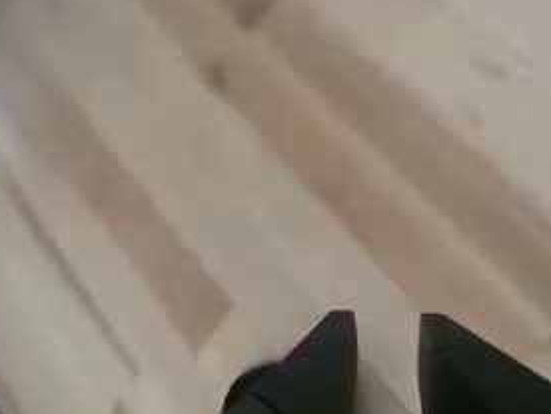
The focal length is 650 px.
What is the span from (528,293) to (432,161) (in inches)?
3.50

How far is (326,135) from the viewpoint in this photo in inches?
15.60

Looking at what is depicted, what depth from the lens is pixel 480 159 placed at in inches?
13.42

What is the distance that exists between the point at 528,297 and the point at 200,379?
22.4cm

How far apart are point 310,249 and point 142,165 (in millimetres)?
160

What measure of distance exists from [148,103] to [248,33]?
3.86 inches

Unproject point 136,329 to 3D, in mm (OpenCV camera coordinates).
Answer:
(-99, 88, 475)

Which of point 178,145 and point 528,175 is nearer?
point 528,175

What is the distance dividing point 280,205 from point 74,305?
20.6 cm

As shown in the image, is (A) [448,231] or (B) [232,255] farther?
(B) [232,255]

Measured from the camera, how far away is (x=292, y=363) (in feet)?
0.28

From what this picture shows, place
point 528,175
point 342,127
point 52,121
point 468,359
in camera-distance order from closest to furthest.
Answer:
1. point 468,359
2. point 528,175
3. point 342,127
4. point 52,121

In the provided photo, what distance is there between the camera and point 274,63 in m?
0.42

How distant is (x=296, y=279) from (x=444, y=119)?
5.13 inches

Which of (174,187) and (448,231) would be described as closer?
(448,231)

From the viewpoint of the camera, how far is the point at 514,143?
13.04 inches

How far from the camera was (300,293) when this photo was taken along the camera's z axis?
0.40 m

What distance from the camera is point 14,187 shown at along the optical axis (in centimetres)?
58.1

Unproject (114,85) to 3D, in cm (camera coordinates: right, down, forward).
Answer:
(-12.3, -9.3, 51.4)

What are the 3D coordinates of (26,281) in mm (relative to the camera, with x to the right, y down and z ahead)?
(-206, 62, 555)

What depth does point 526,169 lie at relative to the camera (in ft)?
1.07

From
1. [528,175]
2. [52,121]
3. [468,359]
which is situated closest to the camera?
[468,359]

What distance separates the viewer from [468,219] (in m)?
0.34
